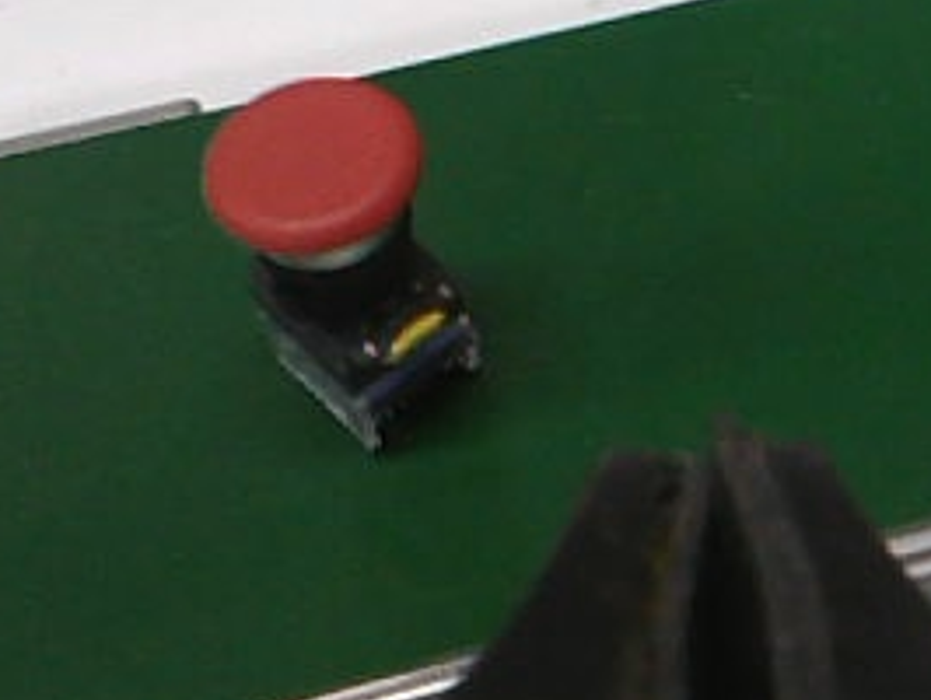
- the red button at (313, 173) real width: 3.9 centimetres
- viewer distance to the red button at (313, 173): 31.0 centimetres
